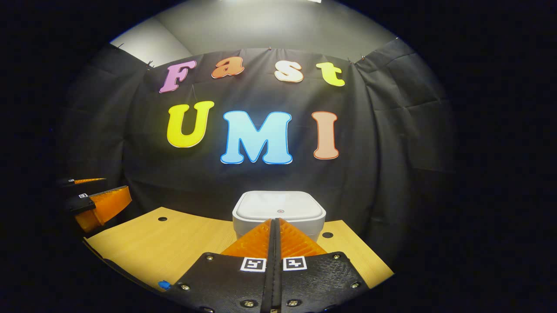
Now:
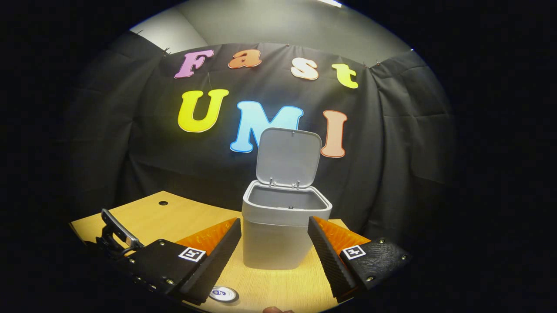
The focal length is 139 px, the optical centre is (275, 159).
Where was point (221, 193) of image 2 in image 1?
[217, 205]
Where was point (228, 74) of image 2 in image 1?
[212, 85]
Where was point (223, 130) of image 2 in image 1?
[212, 142]
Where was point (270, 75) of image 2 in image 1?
[254, 82]
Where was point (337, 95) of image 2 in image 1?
[324, 95]
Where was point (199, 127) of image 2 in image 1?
[188, 142]
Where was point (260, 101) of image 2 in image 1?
[246, 110]
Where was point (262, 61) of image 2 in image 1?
[245, 68]
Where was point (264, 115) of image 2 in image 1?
[252, 124]
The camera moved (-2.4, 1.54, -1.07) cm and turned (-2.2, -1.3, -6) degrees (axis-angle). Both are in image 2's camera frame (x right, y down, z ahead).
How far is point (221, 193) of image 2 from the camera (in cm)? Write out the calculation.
In image 1: (217, 205)
Lens distortion: too large to triangulate
Depth ≈ 67.9 cm
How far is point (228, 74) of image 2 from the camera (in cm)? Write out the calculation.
In image 1: (212, 85)
Lens distortion: too large to triangulate
Depth ≈ 65.0 cm
